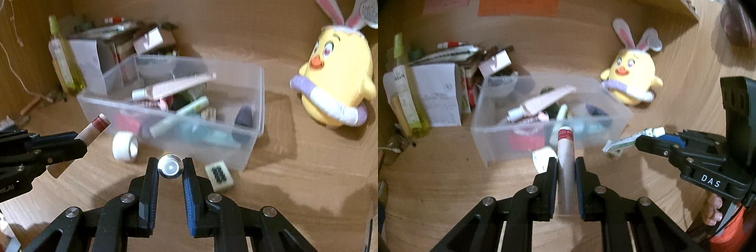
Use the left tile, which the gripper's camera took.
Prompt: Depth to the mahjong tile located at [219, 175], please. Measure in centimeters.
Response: 19.2 cm

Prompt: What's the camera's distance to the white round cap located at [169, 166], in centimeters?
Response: 11.4 cm

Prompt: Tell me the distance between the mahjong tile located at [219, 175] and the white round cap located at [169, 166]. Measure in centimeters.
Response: 10.3 cm

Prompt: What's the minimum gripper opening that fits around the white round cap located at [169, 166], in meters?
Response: 0.016 m

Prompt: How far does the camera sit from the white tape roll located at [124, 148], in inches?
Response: 8.8 in

